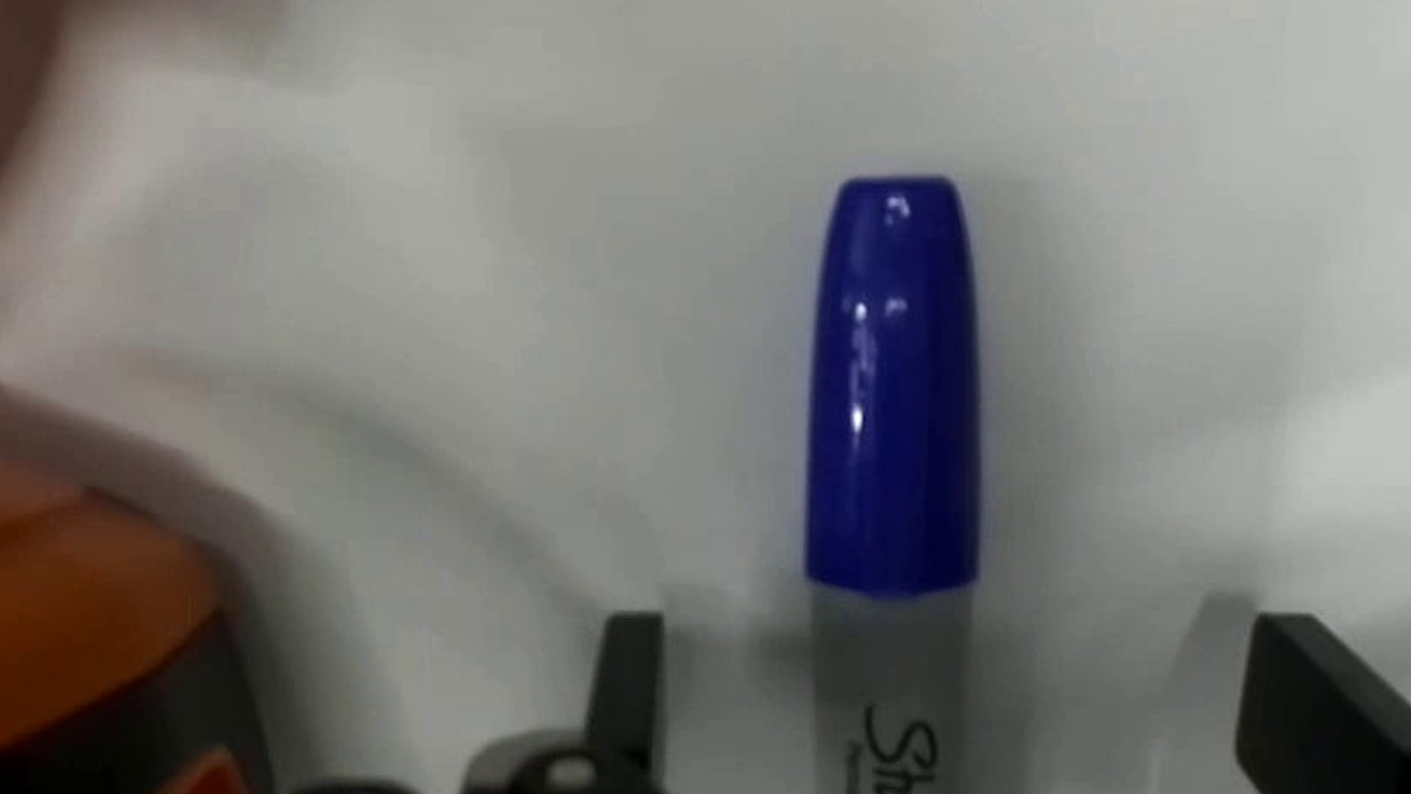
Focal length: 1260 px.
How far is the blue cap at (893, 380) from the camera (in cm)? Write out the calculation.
Actual size ≈ 4.7 cm
Endpoints: (893, 178), (893, 596)
Size in the image = 596 - 178 = 418 px
Depth = focal length * actual size / size in the image = 1260 * 4.7 / 418 = 14.2 cm
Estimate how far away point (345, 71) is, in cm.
15.2
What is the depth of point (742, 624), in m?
0.169
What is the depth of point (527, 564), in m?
0.168
